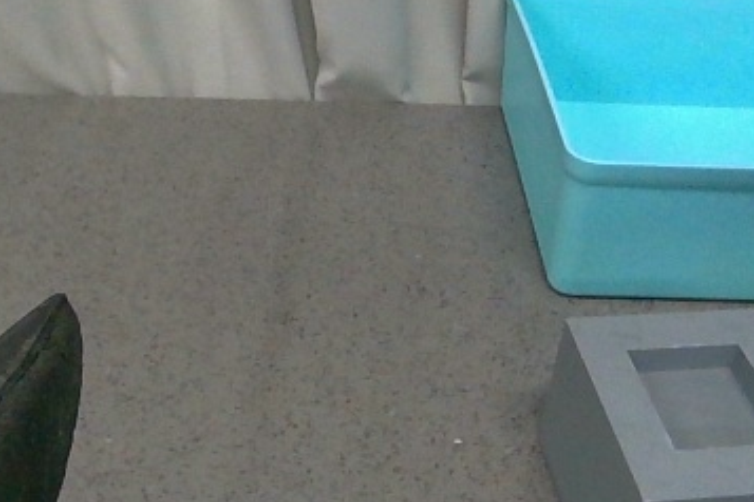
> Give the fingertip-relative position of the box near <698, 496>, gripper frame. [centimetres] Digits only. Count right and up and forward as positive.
11.4, -18.0, 11.4
